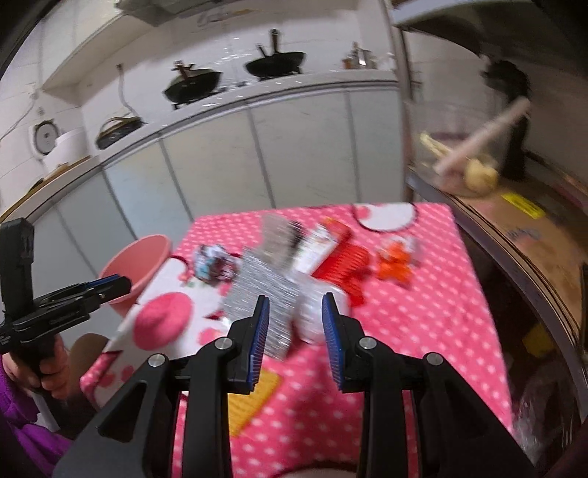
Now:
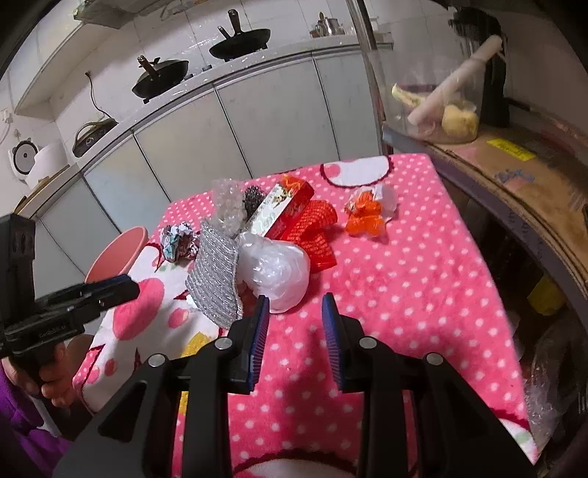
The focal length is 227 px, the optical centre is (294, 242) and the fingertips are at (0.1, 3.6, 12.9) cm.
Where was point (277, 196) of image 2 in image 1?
[321, 237]
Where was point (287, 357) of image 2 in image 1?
[299, 382]
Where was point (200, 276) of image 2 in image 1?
[241, 302]
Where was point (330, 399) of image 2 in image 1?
[335, 418]
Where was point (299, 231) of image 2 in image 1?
[338, 272]
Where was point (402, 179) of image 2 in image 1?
[426, 230]
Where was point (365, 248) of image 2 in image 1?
[391, 292]
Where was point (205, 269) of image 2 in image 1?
[246, 296]
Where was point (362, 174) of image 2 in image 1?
[391, 221]
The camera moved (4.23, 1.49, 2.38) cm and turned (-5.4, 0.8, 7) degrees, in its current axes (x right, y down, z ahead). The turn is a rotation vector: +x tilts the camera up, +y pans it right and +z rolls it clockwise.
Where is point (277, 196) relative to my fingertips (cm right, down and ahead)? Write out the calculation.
In image 1: (321, 237)
Lens distortion: small
With the camera's turn undone = (321, 237) rotated by (5.4, -0.8, -7) degrees = (316, 212)
Parallax in x = 316 - 277 = 39 px
Pixels from centre = 316 - 294 = 22 px
Depth = (focal length * move right - pixels from centre * move ahead) / parallax = (227 * 4.23 - 22 * 2.38) / 39 = (960.21 - 52.36) / 39 = 907.85 / 39 = 23.3 cm
Right of the camera = (x - centre x) * depth / focal length = (277 - 294) * 23.3 / 227 = -1.7 cm
Down from the camera = (y - centre y) * depth / focal length = (196 - 242) * 23.3 / 227 = -4.7 cm
Offset = (right, down, depth) - fingertips = (-1.7, -4.7, 23.3) - (0.1, 3.6, 12.9) = (-1.8, -8.3, 10.4) cm
Between the fingers? no
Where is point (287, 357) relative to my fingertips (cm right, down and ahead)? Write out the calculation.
In image 1: (299, 382)
Lens distortion: too large to triangulate
Depth ~ 16.8 cm
Right of the camera ~ -0.6 cm
Down from the camera ~ 9.4 cm
Offset = (right, down, depth) - fingertips = (-0.6, 9.4, 16.8) - (0.1, 3.6, 12.9) = (-0.7, 5.8, 3.9) cm
Between the fingers? no
